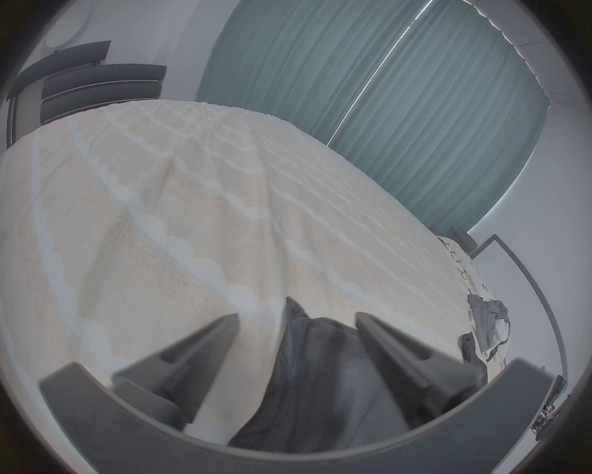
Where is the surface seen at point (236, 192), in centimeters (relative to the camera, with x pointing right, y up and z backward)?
(-6.5, 5.0, -16.8)

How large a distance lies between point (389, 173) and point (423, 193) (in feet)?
1.23

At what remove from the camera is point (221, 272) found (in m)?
0.10

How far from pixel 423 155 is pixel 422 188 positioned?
0.28 meters

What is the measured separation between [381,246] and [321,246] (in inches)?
6.21

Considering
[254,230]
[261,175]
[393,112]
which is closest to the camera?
[254,230]

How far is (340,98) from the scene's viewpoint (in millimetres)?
1007

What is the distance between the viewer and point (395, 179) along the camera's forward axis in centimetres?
120.4

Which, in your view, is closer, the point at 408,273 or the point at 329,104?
the point at 408,273

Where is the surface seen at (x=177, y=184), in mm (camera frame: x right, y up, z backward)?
(-116, 52, -132)

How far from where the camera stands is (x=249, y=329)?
8.8 centimetres

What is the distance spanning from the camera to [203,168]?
0.557 feet

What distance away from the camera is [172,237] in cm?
10.0

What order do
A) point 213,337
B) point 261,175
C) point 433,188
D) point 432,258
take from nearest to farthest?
point 213,337, point 261,175, point 432,258, point 433,188

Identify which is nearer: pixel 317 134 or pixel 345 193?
pixel 345 193

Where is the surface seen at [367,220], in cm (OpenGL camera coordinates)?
(15.3, 3.6, -32.1)

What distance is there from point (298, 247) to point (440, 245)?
1192mm

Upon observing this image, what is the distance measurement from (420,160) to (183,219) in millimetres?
1590

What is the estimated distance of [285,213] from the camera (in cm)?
18.9

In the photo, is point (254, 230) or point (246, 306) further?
point (254, 230)

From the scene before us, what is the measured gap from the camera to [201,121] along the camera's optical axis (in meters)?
0.28

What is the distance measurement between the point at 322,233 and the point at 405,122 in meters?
1.43

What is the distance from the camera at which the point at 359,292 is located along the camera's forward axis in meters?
0.16
